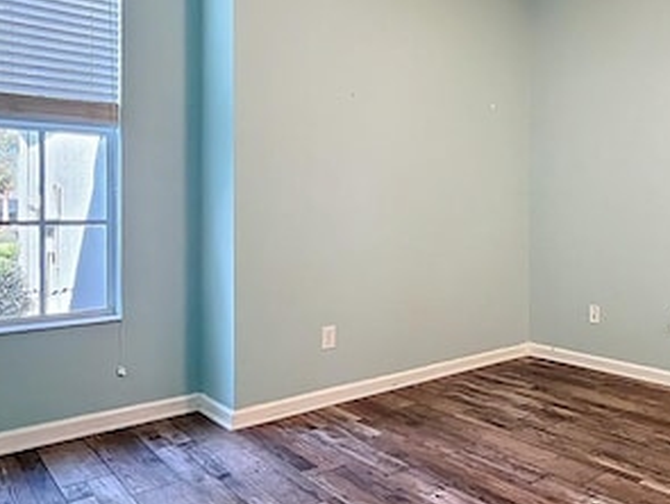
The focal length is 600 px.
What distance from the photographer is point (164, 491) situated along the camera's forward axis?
8.89ft

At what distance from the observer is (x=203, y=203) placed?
142 inches

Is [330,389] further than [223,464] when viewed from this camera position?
Yes

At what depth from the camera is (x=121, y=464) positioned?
3038 millimetres

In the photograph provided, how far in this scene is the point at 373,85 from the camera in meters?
3.68

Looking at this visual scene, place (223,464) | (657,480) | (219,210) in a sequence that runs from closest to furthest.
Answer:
1. (657,480)
2. (223,464)
3. (219,210)

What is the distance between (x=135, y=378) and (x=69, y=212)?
92cm

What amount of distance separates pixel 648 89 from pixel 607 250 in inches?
44.3

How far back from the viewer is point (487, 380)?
12.8ft

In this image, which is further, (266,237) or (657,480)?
(266,237)

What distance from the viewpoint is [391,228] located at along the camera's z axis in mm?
3819

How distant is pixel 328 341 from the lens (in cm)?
361

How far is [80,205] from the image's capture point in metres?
3.47

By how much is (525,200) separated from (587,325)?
42.3 inches

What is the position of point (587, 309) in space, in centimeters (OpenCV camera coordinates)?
(181, 42, 399)

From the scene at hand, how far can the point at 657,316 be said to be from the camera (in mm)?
3501

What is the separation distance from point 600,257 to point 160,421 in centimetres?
287

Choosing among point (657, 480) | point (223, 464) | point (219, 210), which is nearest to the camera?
point (657, 480)

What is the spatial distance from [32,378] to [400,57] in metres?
2.61

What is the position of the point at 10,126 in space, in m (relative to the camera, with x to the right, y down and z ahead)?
(-1.46, -0.62, 3.26)

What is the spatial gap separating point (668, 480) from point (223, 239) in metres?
2.45

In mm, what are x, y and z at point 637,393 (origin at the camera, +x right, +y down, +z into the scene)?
(1843, 871, 3359)

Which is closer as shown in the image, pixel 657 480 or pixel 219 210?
pixel 657 480
